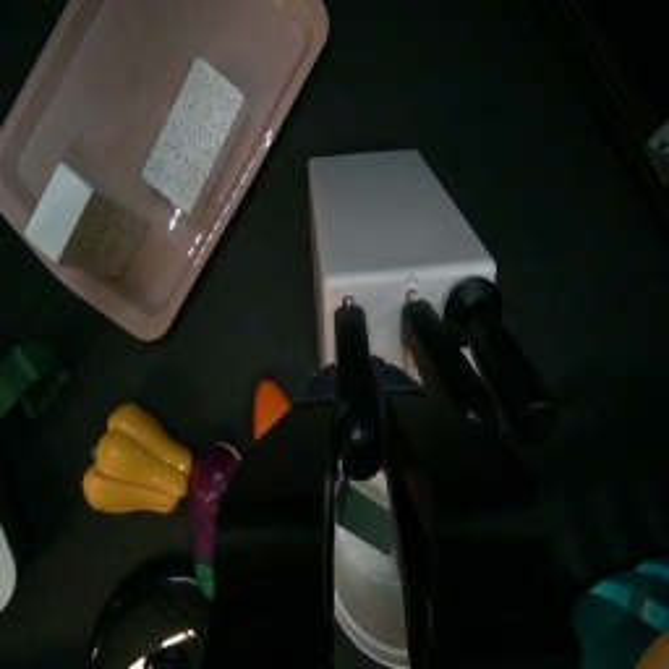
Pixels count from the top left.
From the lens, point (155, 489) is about 25.7 centimetres away.
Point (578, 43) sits 29.9 centimetres from the camera.
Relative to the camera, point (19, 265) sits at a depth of 28.4 centimetres.
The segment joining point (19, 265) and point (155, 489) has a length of 15.6 centimetres.
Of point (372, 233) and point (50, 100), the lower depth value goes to point (372, 233).
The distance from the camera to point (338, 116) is 29.8 centimetres.
